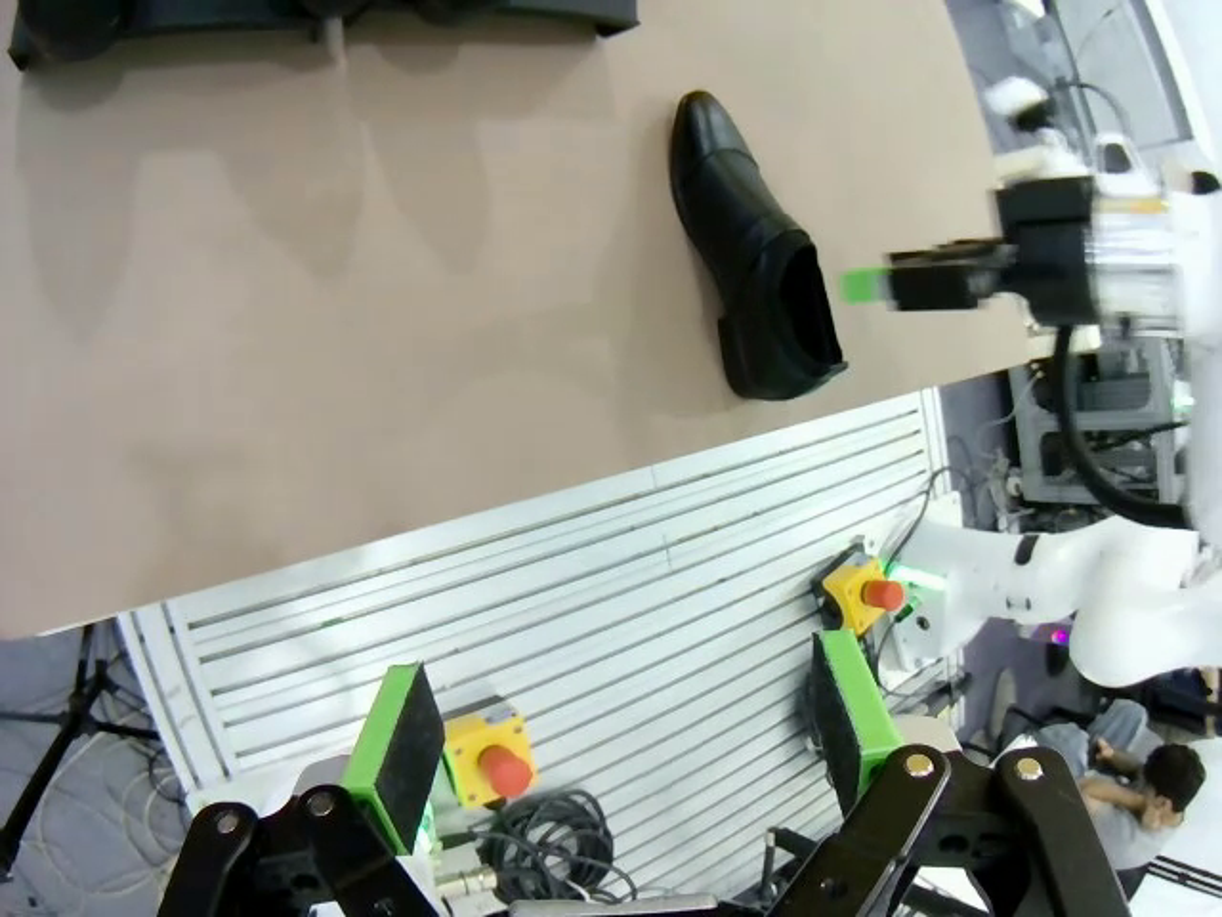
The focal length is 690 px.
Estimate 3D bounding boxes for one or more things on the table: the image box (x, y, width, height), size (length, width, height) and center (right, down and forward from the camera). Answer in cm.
- black leather shoe: [670, 92, 176, 307], [26.4, 7.2, 8.7], [11.1, -17.9, 54.2] cm

